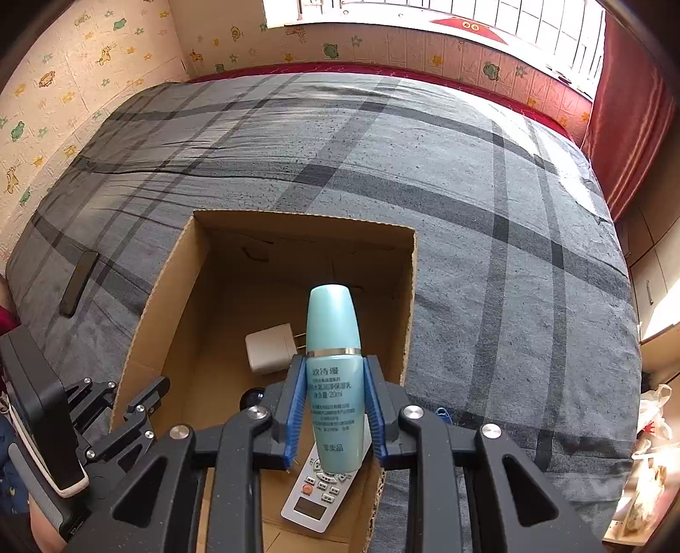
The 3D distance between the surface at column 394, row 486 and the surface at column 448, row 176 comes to 449 millimeters.
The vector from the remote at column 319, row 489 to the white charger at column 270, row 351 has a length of 142 millimeters.
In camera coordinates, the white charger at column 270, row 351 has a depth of 245 millimeters.
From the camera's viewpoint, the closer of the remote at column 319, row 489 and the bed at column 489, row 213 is the remote.
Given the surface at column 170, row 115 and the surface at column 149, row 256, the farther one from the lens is the surface at column 170, row 115.
